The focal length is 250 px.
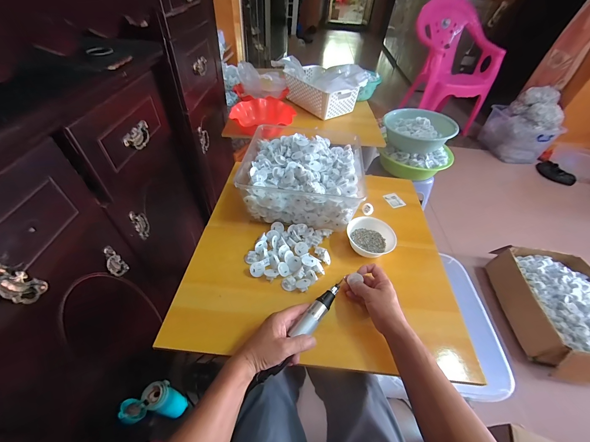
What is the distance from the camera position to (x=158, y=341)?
45.8 cm

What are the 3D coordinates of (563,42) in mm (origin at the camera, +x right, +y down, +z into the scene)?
(1658, -1105, 1562)

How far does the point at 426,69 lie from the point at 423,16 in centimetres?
38.9

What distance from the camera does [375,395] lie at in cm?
48.8

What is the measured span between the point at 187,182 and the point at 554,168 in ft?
6.868

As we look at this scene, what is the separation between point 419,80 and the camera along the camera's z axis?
1813 millimetres

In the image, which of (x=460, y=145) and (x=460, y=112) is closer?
(x=460, y=145)

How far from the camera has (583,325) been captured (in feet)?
2.745

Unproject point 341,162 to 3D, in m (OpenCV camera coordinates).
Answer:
(0.127, -0.163, 0.696)

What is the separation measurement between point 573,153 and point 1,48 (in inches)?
90.05

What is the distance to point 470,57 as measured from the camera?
211.1 centimetres

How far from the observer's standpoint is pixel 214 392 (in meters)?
0.349

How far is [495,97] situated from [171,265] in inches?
105.45

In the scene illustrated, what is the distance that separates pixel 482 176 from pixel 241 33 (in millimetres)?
1825

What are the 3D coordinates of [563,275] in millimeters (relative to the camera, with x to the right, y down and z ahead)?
(1011, 204, 955)

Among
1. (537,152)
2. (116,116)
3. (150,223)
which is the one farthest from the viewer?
(537,152)

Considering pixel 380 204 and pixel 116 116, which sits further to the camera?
pixel 380 204

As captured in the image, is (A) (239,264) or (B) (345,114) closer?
(A) (239,264)

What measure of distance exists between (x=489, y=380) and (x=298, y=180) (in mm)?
752

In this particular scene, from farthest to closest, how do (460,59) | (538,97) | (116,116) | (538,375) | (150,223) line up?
(460,59), (538,97), (538,375), (150,223), (116,116)

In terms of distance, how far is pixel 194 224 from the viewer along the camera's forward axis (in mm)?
923

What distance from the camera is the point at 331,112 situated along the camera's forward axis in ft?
3.203

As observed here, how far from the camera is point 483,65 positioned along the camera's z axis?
1694 mm
